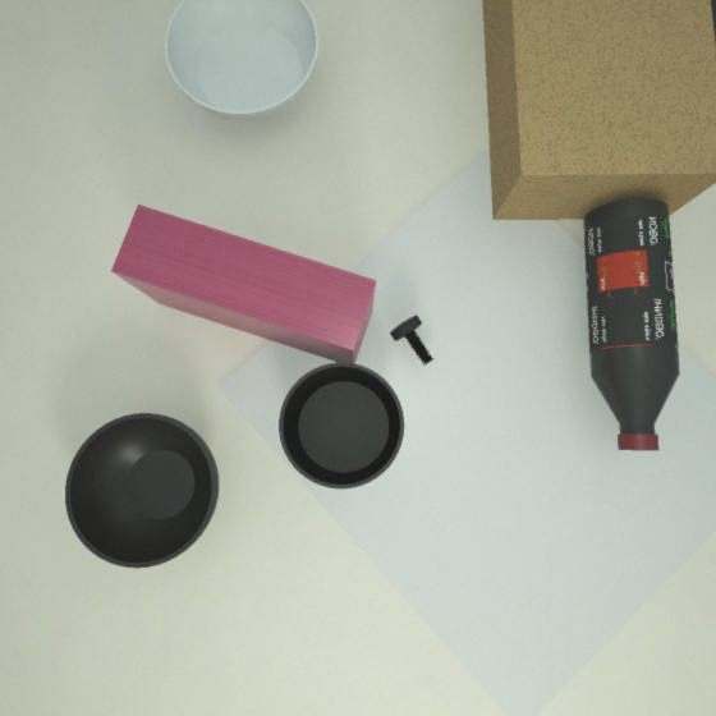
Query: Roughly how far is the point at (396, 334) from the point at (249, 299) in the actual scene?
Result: 13.7 cm
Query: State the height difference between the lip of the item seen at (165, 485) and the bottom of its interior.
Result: 4.5 cm
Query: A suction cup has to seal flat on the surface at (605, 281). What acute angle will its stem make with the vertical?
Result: 58 degrees
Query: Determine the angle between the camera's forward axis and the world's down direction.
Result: 8 degrees
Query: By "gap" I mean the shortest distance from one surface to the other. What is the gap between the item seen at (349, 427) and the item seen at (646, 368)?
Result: 16.8 cm
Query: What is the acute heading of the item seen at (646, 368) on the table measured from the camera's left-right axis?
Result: 89 degrees
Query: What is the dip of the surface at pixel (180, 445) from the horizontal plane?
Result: 41 degrees
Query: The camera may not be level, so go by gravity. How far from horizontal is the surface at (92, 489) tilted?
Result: 59 degrees
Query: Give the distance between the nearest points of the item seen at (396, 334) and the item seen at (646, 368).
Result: 13.2 cm
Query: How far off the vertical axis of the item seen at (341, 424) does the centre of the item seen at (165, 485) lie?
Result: 16.7 cm
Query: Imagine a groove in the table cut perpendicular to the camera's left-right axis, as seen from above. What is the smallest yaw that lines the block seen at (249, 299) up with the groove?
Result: 72 degrees
